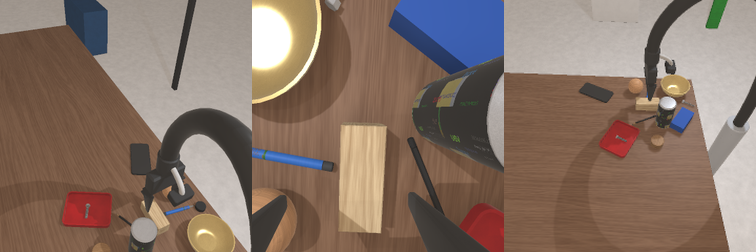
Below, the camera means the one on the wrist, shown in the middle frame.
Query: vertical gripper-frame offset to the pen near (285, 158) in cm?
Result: 0.9 centimeters up.
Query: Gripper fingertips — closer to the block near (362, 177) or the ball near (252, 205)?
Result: The block.
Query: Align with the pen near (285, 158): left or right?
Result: Left.
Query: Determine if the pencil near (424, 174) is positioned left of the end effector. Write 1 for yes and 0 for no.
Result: 0
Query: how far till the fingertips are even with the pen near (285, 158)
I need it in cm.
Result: Around 6.7 centimeters.
